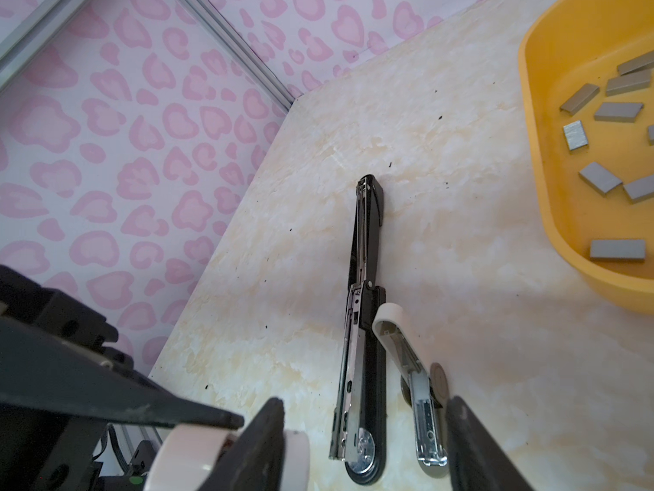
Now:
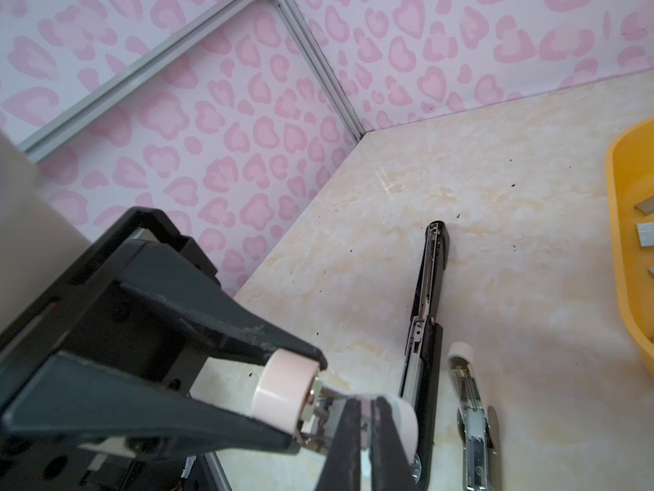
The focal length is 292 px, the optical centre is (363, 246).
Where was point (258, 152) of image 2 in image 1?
[175, 145]
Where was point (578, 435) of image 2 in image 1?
[525, 371]
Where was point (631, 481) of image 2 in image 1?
[581, 408]
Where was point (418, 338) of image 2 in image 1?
[357, 307]
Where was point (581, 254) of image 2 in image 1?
[512, 174]
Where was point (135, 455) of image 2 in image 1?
moved
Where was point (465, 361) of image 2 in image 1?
[392, 324]
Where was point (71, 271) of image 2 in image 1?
moved
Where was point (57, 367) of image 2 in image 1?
out of view
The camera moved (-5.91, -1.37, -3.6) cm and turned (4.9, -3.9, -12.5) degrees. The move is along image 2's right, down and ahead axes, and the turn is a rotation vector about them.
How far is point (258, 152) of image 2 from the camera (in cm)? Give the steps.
In image 1: (175, 145)
Lens distortion: small
Corrected for the turn = (175, 145) rotated by (-4.9, 3.9, 12.5) degrees = (228, 142)
Disparity in x = 228 - 258 = -30 px
Pixels from centre = 228 - 363 = -135 px
Depth = (focal length · move right - pixels from centre · move ahead) / disparity = (292 · (-5.91) - (-135) · (-3.6)) / (-30) = (-1725.72 - 486) / (-30) = -2211.72 / (-30) = 73.7 cm
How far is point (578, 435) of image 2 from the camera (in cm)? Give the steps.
In image 1: (525, 371)
Lens distortion: small, but non-square pixels can throw off triangulation
Depth by eye ≈ 21.5 cm
